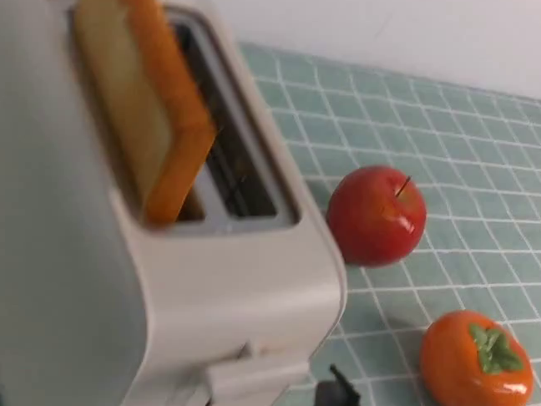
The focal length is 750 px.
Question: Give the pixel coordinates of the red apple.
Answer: 376,215

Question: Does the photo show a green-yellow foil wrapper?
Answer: no

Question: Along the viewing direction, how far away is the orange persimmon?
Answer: roughly 53.5 centimetres

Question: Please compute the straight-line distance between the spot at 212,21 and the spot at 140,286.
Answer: roughly 18.9 centimetres

